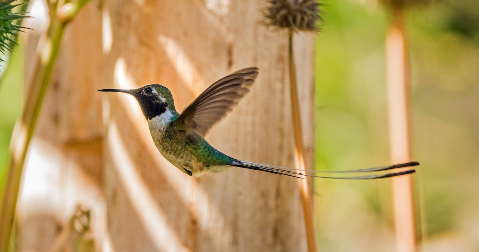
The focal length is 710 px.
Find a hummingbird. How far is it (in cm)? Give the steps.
Location: (203, 117)
Edges: (103, 91), (412, 173)
Size in the image = √((412 - 103)² + (173 - 91)²) = 320 px
True size ≈ 12.9 cm
Depth = focal length · true size / size in the image = 710 · 12.9 / 320 = 28.6 cm
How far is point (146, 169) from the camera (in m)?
0.371
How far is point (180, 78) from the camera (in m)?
0.360
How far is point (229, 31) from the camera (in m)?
0.362
